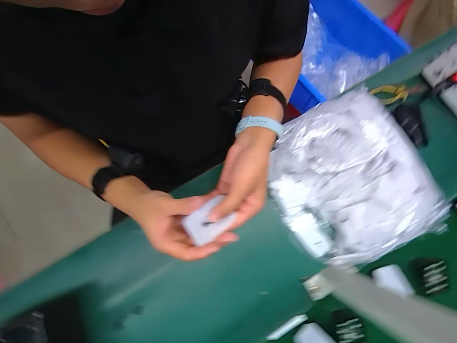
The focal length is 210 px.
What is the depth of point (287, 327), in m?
0.404
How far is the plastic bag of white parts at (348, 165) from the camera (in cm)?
43.3
